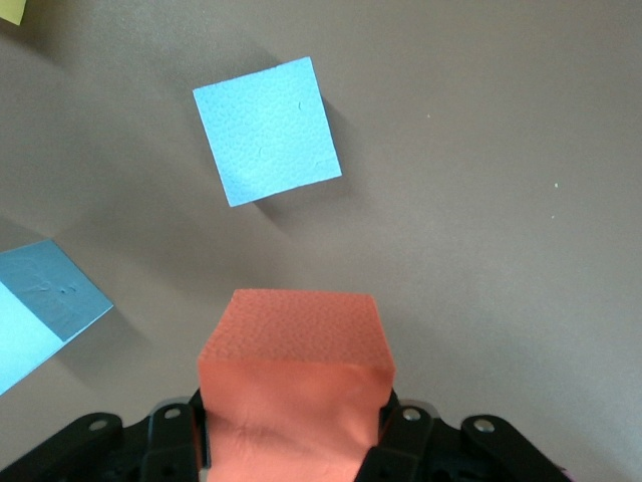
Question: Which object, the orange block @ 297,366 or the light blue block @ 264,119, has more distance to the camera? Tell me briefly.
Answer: the light blue block

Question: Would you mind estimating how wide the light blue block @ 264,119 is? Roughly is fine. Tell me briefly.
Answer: roughly 6 centimeters

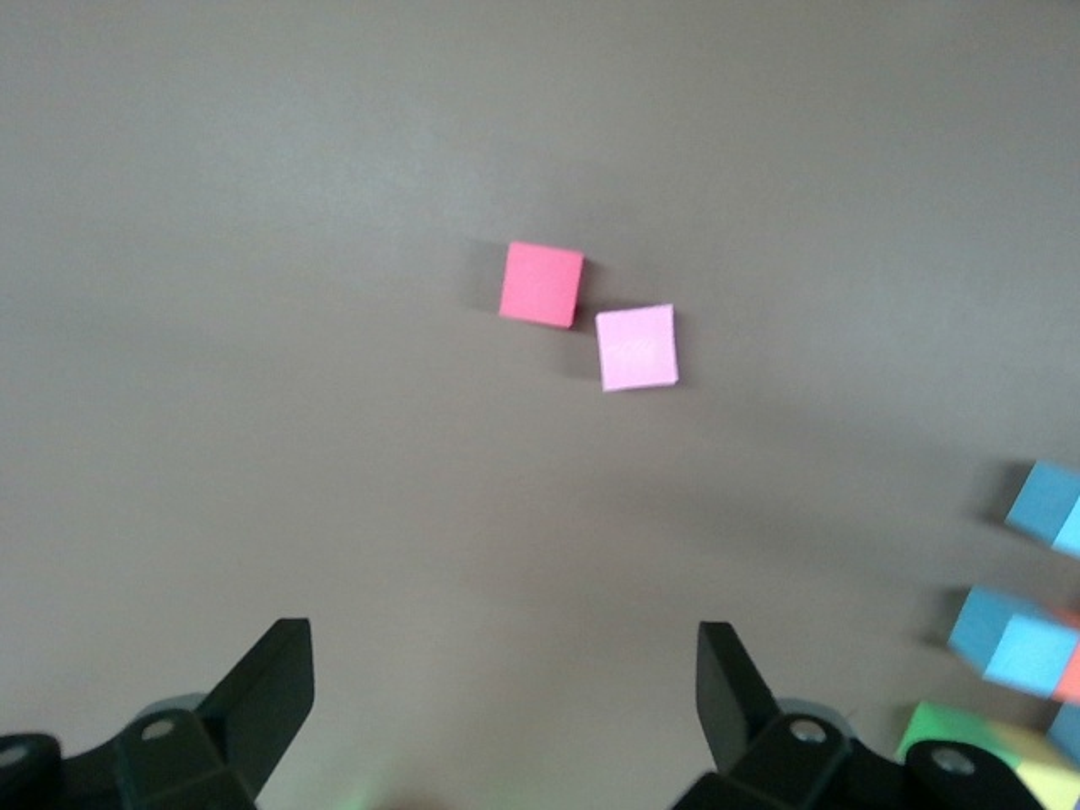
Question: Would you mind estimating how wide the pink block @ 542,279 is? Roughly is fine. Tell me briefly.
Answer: roughly 6 centimeters

